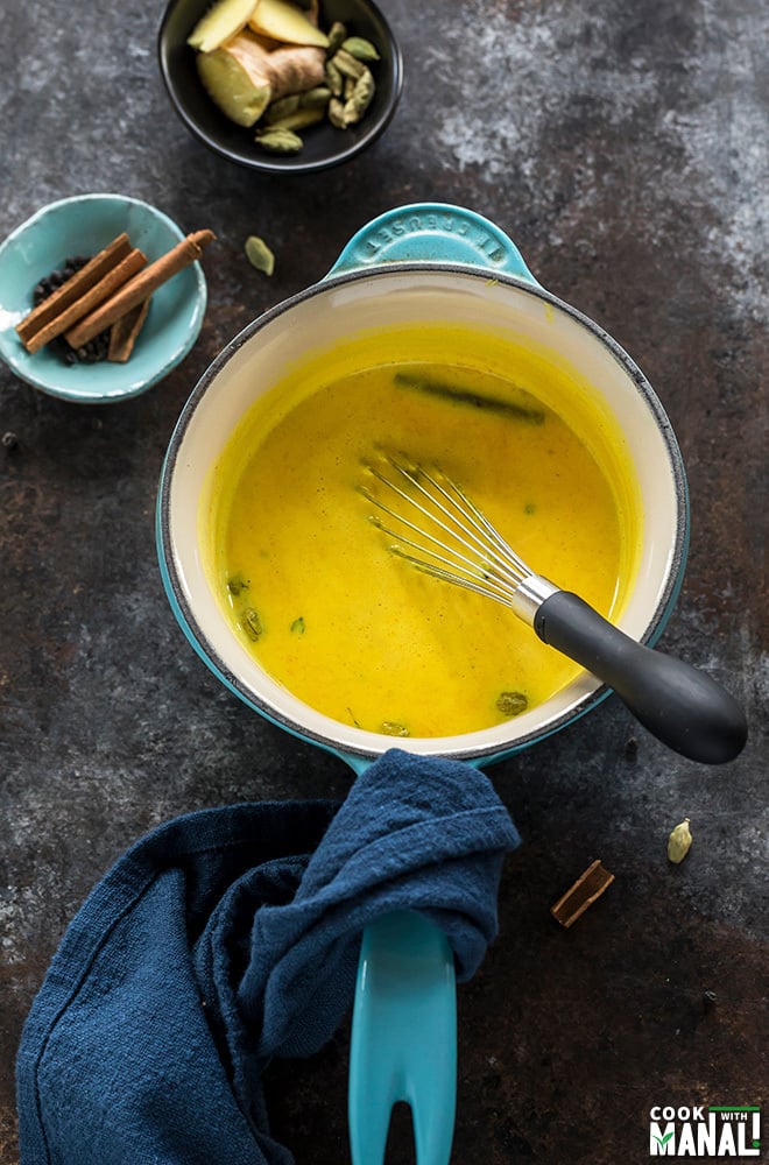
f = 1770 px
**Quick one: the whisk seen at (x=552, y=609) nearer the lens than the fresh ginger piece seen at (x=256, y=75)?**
yes

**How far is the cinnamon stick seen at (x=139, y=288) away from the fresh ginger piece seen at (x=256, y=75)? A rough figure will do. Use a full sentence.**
The distance from the cinnamon stick seen at (x=139, y=288) to the fresh ginger piece seen at (x=256, y=75) is 10 cm.

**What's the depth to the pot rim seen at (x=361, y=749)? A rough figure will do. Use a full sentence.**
The estimated depth of the pot rim seen at (x=361, y=749) from the camera is 66 cm.

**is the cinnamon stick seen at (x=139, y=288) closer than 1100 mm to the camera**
yes

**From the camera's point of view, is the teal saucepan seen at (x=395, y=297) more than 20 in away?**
yes

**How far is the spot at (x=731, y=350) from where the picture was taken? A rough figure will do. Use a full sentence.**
The distance between the lens and the spot at (x=731, y=350) is 76 cm.

